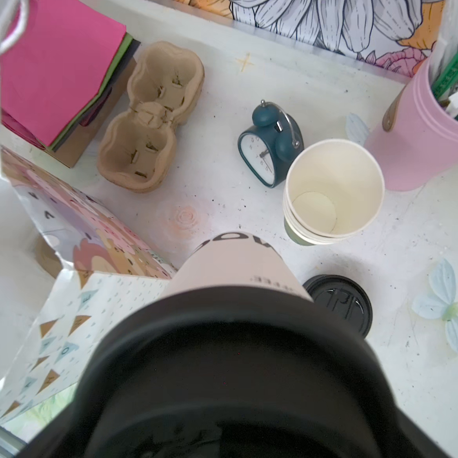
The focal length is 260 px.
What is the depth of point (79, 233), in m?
0.18
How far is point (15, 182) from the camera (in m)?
0.16
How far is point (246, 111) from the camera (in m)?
0.43
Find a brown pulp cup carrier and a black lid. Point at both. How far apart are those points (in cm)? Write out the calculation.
Brown pulp cup carrier: pixel (137, 146), depth: about 41.8 cm
Black lid: pixel (333, 292), depth: about 32.9 cm
Offset in the image plane: about 34.0 cm
Depth offset = 41.8 - 32.9 = 8.9 cm
Straight-line distance = sqrt(offset in the image plane^2 + depth offset^2) = sqrt(34.0^2 + 8.9^2) = 35.1 cm
